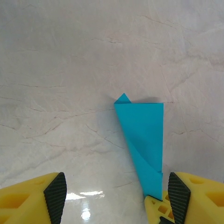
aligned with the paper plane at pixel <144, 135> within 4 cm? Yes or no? No.
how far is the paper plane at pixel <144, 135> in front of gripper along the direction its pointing 14 cm.
